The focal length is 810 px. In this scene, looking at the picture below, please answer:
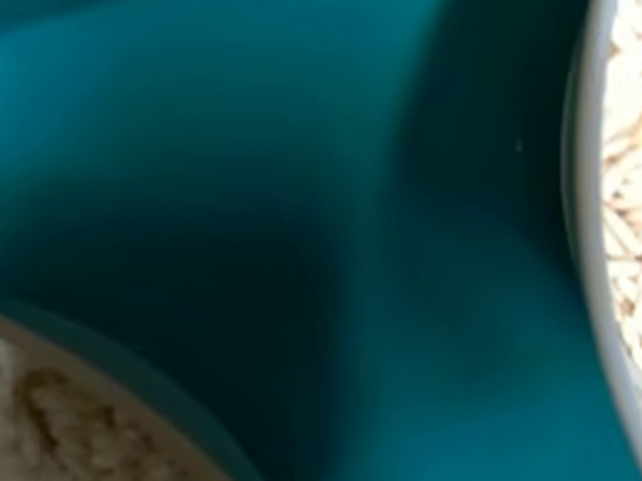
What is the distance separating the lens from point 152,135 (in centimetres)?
10.8

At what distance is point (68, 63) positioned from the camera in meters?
0.107

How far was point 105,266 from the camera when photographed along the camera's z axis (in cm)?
10.9

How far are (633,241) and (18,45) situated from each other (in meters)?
0.081

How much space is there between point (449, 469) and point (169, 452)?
40 mm

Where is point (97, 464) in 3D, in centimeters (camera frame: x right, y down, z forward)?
(-2.8, 2.8, 9.8)

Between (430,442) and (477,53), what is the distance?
52mm

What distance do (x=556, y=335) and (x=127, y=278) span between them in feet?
0.192

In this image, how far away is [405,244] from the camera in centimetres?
10.8

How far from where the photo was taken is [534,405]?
11.0 centimetres

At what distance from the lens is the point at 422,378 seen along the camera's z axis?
110 mm

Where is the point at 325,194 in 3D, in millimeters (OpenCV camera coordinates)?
(1, -6, 108)

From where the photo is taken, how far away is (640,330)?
3.75 inches

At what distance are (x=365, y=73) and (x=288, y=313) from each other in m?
0.033

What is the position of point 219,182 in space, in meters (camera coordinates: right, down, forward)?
(-0.014, -0.008, 0.108)

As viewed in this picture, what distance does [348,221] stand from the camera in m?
0.108

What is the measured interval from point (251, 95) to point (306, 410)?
43 mm

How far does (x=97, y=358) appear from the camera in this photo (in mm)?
102
